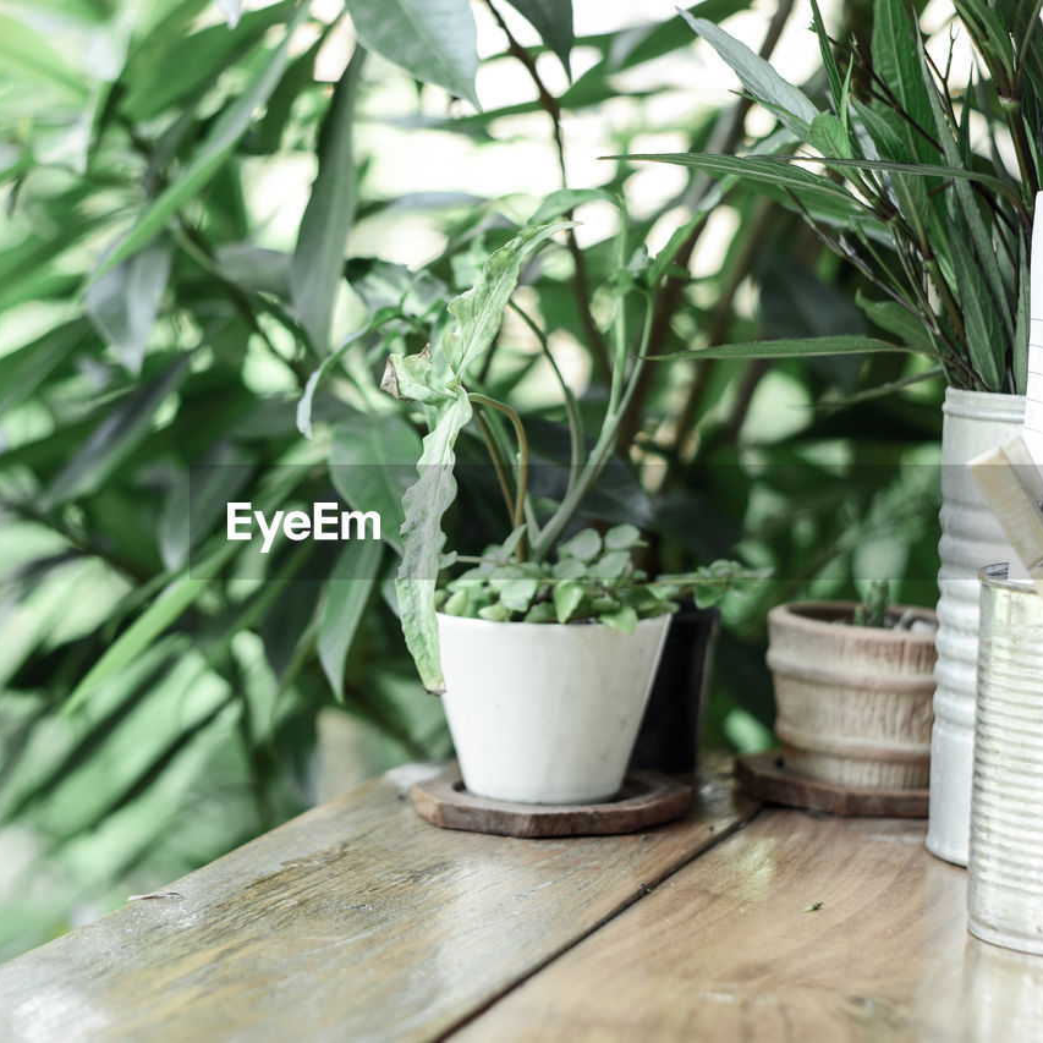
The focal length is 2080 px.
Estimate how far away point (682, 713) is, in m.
0.888
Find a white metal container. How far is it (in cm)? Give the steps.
Position in the image: (959, 609)
Edge pixels: (944, 858), (977, 394)
Span in pixels = √((977 − 944)² + (858 − 394)²) = 465 px
Physical span ≈ 17.4 cm
Depth = focal length × physical span ÷ span in pixels = 2080 × 17.4 ÷ 465 = 77.8 cm
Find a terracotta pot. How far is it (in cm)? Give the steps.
Position in the image: (852, 696)
Edge pixels: (794, 605), (910, 788)
Span in pixels = √((910 − 794)² + (788 − 605)²) = 217 px
Physical span ≈ 8.7 cm
Depth = focal length × physical span ÷ span in pixels = 2080 × 8.7 ÷ 217 = 83.4 cm
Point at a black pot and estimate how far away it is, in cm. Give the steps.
Position in the image: (679, 695)
Edge pixels: (659, 770), (700, 608)
Span in pixels = √((700 − 659)² + (770 − 608)²) = 167 px
Physical span ≈ 7.2 cm
Depth = focal length × physical span ÷ span in pixels = 2080 × 7.2 ÷ 167 = 89.7 cm
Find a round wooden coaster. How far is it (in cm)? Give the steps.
Position in the image: (553, 818)
Edge pixels: (415, 808), (687, 805)
Span in pixels = √((687 − 415)² + (808 − 805)²) = 272 px
Physical span ≈ 10.5 cm
Depth = focal length × physical span ÷ span in pixels = 2080 × 10.5 ÷ 272 = 80.3 cm
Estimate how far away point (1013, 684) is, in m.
0.681
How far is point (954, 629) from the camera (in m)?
0.778
